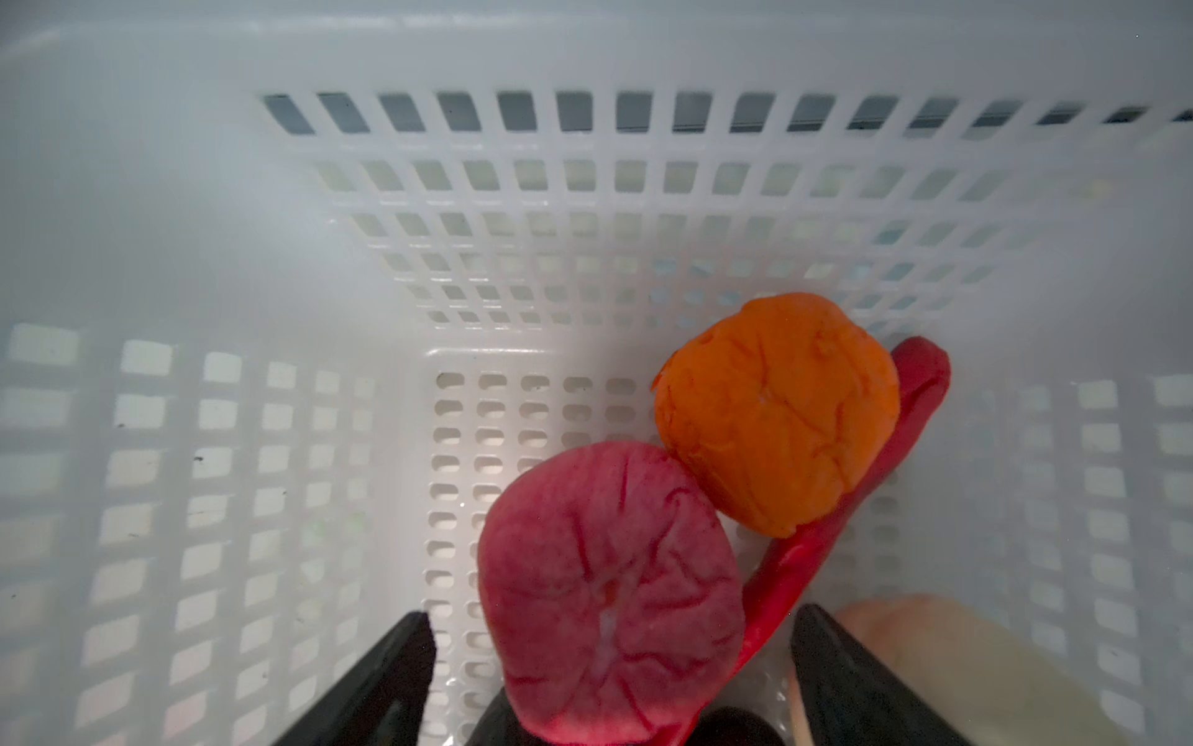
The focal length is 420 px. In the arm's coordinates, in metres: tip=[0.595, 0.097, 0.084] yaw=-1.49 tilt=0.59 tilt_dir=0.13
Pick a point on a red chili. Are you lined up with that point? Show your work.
Red chili: at (917, 400)
Going straight down, the gripper lands at: (602, 631)
Error right in the image ~ 0.097 m
Error up in the image ~ 0.052 m
Image right, in the arm's axes = (cos(yaw), sin(yaw)) = (cos(-1.49), sin(-1.49)) = (0.081, -0.997)
Image up, in the arm's axes = (-sin(yaw), cos(yaw)) = (0.997, 0.081)
Move = error right * image right + error up * image up = 0.097 * (0.081, -0.997) + 0.052 * (0.997, 0.081) = (0.060, -0.092) m
New position = tip + move = (0.595, 0.097) + (0.060, -0.092) = (0.655, 0.005) m
Distance to move = sqrt(0.060**2 + (-0.092)**2) = 0.110 m
Lined up (within 0.02 m)? 0.110 >= 0.02, so no
